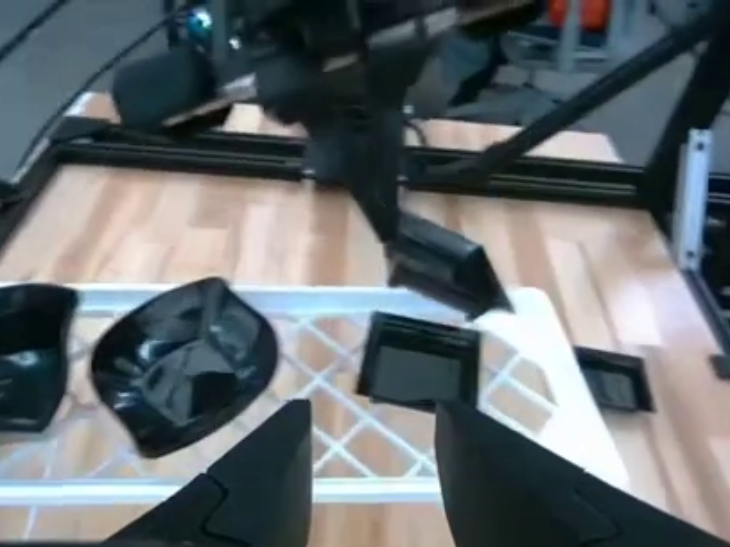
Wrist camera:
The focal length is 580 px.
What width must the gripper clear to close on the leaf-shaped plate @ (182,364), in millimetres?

About 89 mm across.

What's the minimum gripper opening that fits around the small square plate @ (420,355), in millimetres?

Somewhere near 62 mm.

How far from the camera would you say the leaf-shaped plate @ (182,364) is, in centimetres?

Looks like 28 cm.

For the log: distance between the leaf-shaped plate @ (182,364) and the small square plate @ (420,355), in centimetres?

They're about 13 cm apart.

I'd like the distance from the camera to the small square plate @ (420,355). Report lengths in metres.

Around 0.32 m.

